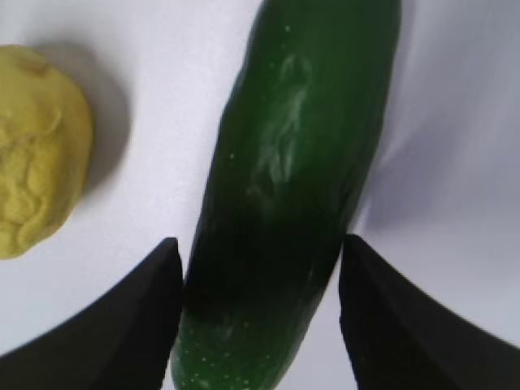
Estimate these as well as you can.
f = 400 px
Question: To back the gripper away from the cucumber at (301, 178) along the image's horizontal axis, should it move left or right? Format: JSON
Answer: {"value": "left"}

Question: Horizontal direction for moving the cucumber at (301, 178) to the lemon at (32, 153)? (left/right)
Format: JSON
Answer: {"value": "left"}

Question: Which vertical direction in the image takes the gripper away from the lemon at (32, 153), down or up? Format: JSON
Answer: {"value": "down"}

